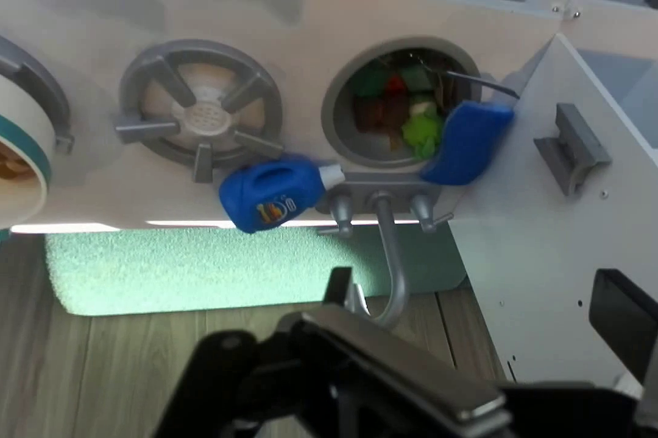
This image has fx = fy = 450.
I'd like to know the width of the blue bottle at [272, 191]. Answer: About 5.9 cm.
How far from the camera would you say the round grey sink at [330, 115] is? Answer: About 40.9 cm.
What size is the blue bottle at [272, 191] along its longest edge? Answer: About 11.9 cm.
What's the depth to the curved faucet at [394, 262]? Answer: About 46.9 cm.
